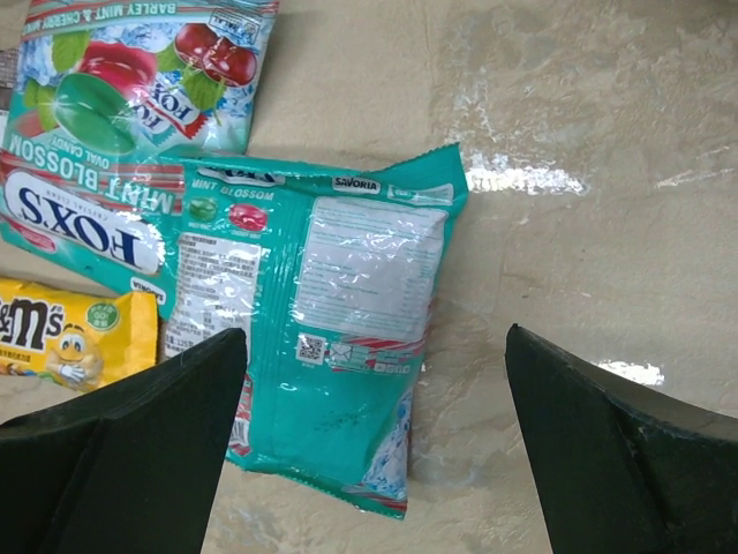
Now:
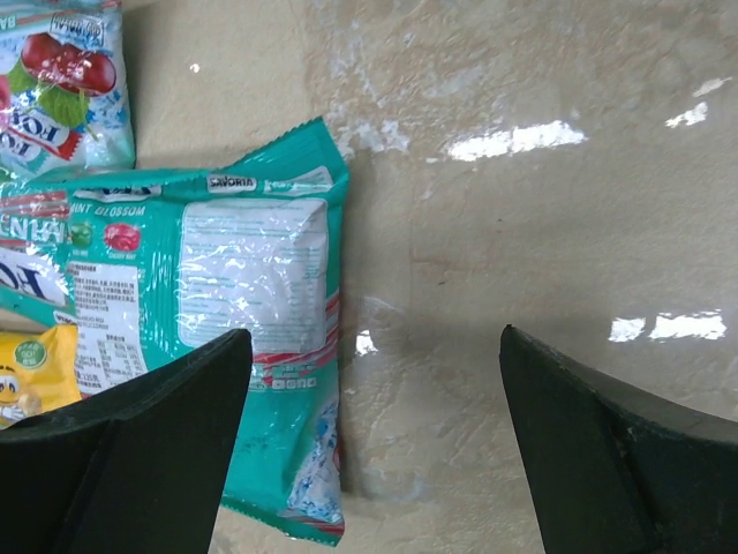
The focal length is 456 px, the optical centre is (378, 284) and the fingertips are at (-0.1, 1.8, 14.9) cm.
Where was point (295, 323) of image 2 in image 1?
[405, 315]
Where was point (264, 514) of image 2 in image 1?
[332, 488]
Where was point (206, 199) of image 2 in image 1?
[333, 195]
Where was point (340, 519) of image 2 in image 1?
[404, 497]
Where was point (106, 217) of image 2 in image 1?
[232, 197]
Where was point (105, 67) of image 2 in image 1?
[249, 63]
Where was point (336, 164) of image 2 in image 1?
[460, 184]
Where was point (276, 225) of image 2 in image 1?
[402, 227]
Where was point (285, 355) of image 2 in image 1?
[390, 342]
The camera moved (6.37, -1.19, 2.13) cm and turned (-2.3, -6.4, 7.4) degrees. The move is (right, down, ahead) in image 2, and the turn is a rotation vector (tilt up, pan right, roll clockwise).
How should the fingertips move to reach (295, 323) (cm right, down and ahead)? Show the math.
Same point in image 1: (405, 315)
Lens distortion: small
With the camera's turn undone = (405, 315) rotated by (2.3, 6.4, -7.4) degrees = (459, 290)
Shift in x = 459 - 295 = 164 px
Pixels from centre = 459 - 378 = 81 px
Depth = (focal length · move right - pixels from centre · move ahead) / shift = (456 · 6.37 - 81 · 2.13) / 164 = (2904.72 - 172.53) / 164 = 2732.19 / 164 = 16.7 cm
Right of the camera = (x - centre x) · depth / focal length = (295 - 378) · 16.7 / 456 = -3.0 cm
Down from the camera = (y - centre y) · depth / focal length = (323 - 284) · 16.7 / 456 = 1.4 cm
Offset = (right, down, depth) - fingertips = (-3.0, 1.4, 16.7) - (-0.1, 1.8, 14.9) = (-2.9, -0.4, 1.8) cm
Would closing now pinch that exact spot? maybe
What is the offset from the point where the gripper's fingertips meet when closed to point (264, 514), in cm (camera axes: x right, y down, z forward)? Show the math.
Same point in image 1: (332, 488)
Lens distortion: small
With the camera's turn undone = (332, 488) rotated by (2.3, 6.4, -7.4) degrees = (408, 467)
Shift in x = 408 - 264 = 144 px
Pixels from centre = 408 - 378 = 30 px
Depth = (focal length · move right - pixels from centre · move ahead) / shift = (456 · 6.37 - 30 · 2.13) / 144 = (2904.72 - 63.9) / 144 = 2840.82 / 144 = 19.7 cm
Right of the camera ≈ -5.0 cm
Down from the camera ≈ 10.1 cm
Offset = (right, down, depth) - fingertips = (-5.0, 10.1, 19.7) - (-0.1, 1.8, 14.9) = (-4.9, 8.3, 4.8) cm
Would closing now pinch that exact spot? no
